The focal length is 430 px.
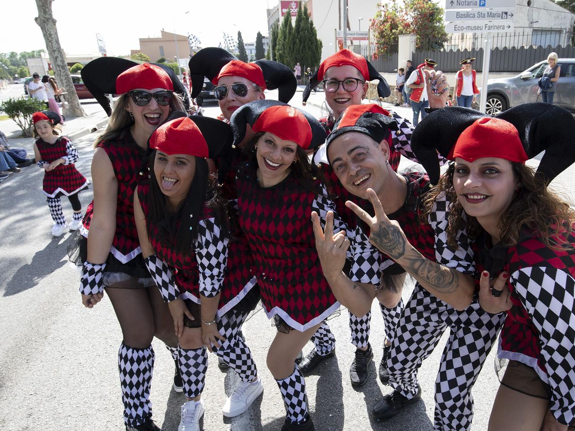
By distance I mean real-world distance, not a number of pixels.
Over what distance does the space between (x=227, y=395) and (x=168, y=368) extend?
0.54m

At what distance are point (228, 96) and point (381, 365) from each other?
194cm

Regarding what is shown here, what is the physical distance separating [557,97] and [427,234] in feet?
37.0

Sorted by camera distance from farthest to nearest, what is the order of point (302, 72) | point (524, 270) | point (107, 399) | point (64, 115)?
point (302, 72), point (64, 115), point (107, 399), point (524, 270)

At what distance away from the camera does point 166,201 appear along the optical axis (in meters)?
2.21

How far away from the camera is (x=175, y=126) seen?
6.75 feet

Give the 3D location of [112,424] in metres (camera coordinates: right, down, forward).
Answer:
(-1.00, 1.21, 2.67)

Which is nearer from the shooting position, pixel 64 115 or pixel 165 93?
pixel 165 93

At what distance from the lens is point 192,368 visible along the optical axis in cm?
245

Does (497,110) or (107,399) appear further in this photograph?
(497,110)

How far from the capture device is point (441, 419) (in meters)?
1.93

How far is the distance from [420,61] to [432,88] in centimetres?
1670

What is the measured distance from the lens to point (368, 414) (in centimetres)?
254

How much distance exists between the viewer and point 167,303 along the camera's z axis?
7.85ft

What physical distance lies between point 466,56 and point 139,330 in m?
17.4

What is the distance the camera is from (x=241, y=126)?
2.29m

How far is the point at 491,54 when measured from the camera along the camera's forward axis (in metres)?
14.8

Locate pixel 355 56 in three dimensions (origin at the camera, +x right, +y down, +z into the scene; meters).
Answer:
(0.51, -1.19, 3.14)

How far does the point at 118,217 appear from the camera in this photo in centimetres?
239

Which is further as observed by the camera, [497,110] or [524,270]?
[497,110]

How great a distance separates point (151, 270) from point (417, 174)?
146cm

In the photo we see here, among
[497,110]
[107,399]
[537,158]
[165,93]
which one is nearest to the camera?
[165,93]

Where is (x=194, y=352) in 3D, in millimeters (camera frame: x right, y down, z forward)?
(-488, 738, 2418)
